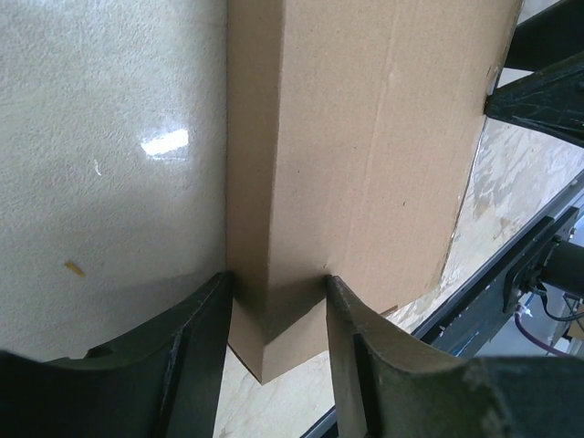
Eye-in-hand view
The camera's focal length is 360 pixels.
> Depth estimate for the point at (310, 182), please. [m] Number only.
0.121
> In this picture, how far from the camera is the point at (178, 187) in m? Number only.
0.125
> what is distance of the point at (340, 193) to the camera
[m] Number only.
0.133
> Say the depth of the point at (311, 307). [m] Number only.
0.149
